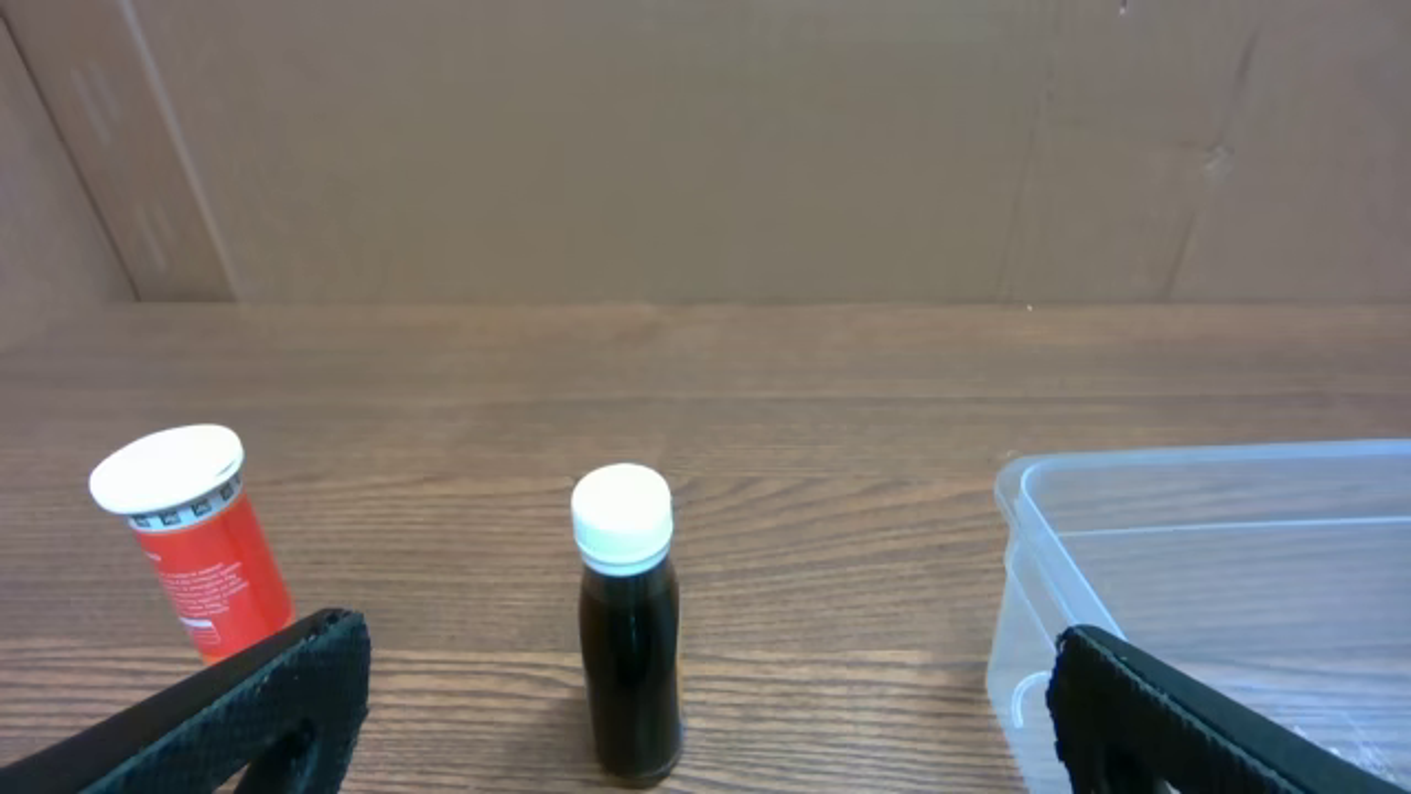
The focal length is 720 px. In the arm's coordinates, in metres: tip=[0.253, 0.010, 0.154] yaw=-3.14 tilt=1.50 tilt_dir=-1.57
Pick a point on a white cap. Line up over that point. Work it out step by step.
White cap: at (625, 492)
Going straight down, the gripper lands: below the image
Offset right in the image ≈ -0.025 m
Offset up in the image ≈ 0.106 m
Image right, in the arm's axes = (cos(yaw), sin(yaw)) = (cos(-3.14), sin(-3.14)) = (-1.000, -0.002)
Image up, in the arm's axes = (-sin(yaw), cos(yaw)) = (0.002, -1.000)
Move = offset right × image right + offset up × image up = -0.025 × (-1.000, -0.002) + 0.106 × (0.002, -1.000) = (0.025, -0.106) m
Target = tip + move = (0.253, 0.010) + (0.025, -0.106) = (0.278, -0.096) m
Distance to move = √(0.025² + (-0.106)²) = 0.109 m
Lined up before moving (within 0.02 m)? 0.109 ≥ 0.02, so no
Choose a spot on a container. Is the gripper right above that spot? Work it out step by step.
Container: at (1218, 550)
Going straight down, the gripper lands: below the image
Offset right in the image ≈ 0.189 m
Offset up in the image ≈ 0.136 m
Image right, in the arm's axes = (cos(yaw), sin(yaw)) = (cos(-3.14), sin(-3.14)) = (-1.000, -0.002)
Image up, in the arm's axes = (-sin(yaw), cos(yaw)) = (0.002, -1.000)
Move = offset right × image right + offset up × image up = 0.189 × (-1.000, -0.002) + 0.136 × (0.002, -1.000) = (-0.189, -0.136) m
Target = tip + move = (0.253, 0.010) + (-0.189, -0.136) = (0.064, -0.126) m
Distance to move = √((-0.189)² + (-0.136)²) = 0.233 m
Lined up (within 0.02 m)? 0.233 ≥ 0.02, so no
